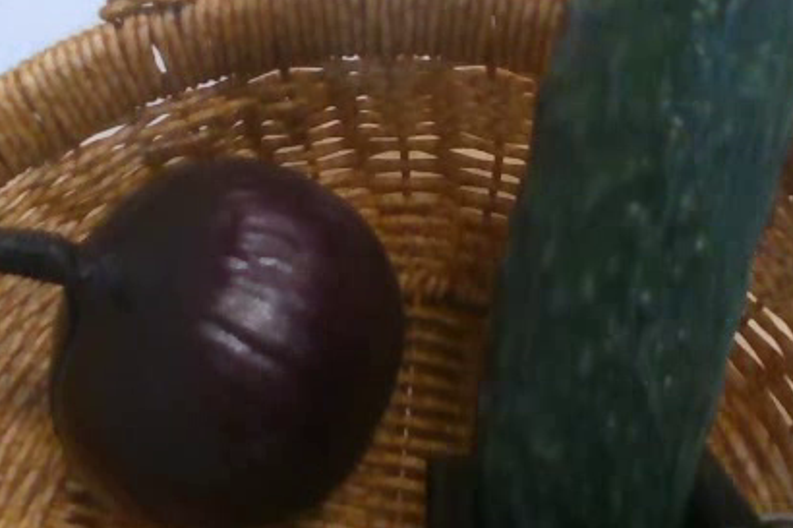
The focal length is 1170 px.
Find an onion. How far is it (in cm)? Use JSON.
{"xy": [221, 341], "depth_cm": 21.9}
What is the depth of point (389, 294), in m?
0.240
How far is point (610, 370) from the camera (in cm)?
14.8
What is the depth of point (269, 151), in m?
0.270
